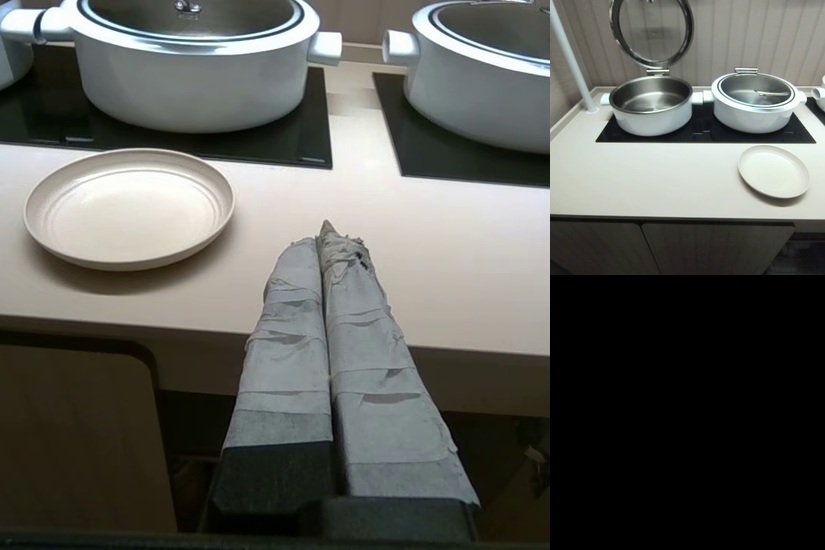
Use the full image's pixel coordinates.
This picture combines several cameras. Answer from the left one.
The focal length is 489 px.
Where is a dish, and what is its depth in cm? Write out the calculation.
Location: (130, 209)
Edges: (24, 223), (233, 197)
Size in pixels = √((233 - 24)² + (223 - 197)²) = 211 px
Physical size ≈ 19.3 cm
Distance = focal length · physical size / size in pixels = 489 · 19.3 / 211 = 44.7 cm
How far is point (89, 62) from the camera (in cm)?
58.1
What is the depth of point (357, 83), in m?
0.78
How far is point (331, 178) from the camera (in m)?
0.57
